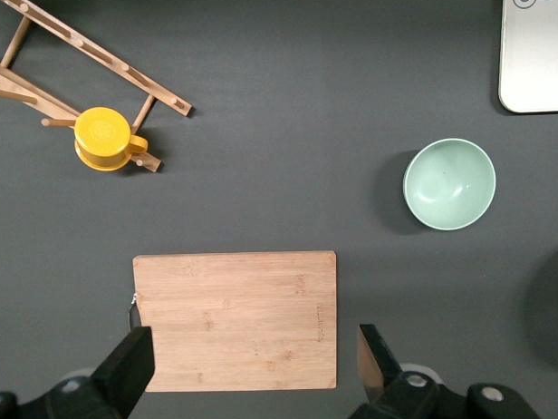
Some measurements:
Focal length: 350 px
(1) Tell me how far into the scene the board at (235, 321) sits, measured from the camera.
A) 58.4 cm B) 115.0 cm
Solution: A
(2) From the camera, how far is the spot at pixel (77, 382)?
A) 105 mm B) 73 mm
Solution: A
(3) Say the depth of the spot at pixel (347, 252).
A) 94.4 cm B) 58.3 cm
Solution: B
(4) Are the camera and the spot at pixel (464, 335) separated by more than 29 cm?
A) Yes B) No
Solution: A
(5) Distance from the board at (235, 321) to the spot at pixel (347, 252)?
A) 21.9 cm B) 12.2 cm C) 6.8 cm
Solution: A
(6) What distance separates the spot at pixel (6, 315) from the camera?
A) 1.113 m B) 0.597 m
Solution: B
